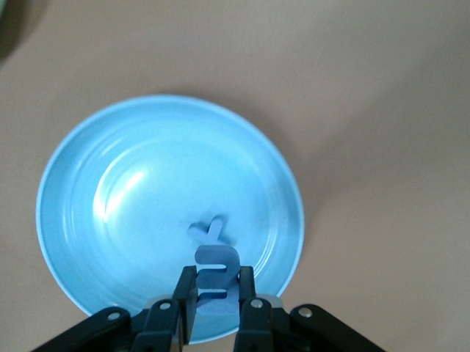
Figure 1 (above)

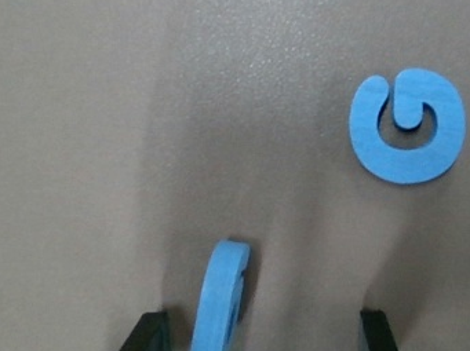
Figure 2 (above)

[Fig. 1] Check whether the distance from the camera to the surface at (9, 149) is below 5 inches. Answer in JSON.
{"answer": false}

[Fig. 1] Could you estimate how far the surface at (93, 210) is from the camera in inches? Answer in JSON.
{"answer_in": 9.2}

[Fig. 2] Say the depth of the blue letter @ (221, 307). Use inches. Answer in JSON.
{"answer_in": 5.5}

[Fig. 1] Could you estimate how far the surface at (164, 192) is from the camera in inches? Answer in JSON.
{"answer_in": 9.2}

